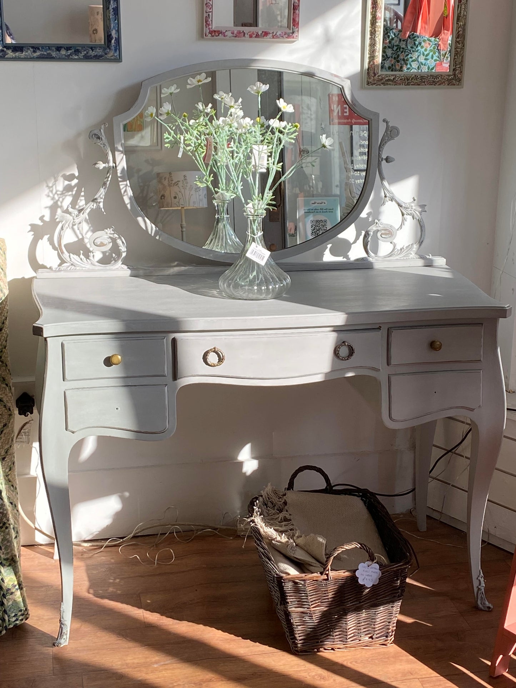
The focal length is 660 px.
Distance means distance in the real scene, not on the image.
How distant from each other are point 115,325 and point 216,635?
33.8 inches

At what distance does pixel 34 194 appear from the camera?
192 cm

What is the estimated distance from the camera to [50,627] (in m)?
1.74

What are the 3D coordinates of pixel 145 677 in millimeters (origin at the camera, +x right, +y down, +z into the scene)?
(-267, 794, 1572)

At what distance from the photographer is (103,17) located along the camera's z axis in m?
1.83

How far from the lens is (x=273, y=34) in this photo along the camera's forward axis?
1.91m

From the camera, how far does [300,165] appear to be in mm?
1970

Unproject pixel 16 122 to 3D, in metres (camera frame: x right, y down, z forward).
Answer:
(-0.68, -0.62, 1.86)

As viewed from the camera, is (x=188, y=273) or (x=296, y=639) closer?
(x=296, y=639)

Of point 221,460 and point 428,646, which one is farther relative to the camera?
point 221,460

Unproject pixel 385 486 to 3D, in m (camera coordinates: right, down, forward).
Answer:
(0.45, 0.50, 2.32)

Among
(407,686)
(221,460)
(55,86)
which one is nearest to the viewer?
(407,686)

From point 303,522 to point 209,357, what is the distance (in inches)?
25.3

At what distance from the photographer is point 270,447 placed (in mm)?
2209

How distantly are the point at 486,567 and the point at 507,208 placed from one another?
1124 mm

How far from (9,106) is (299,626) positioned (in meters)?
1.59

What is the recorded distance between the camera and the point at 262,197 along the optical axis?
191 cm

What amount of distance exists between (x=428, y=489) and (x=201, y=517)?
0.79 m

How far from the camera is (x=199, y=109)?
1893 millimetres

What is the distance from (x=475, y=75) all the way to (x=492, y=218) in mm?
447

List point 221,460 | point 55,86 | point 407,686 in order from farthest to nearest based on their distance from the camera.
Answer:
1. point 221,460
2. point 55,86
3. point 407,686

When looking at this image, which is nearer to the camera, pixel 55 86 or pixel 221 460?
pixel 55 86

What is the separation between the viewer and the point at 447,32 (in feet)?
6.55
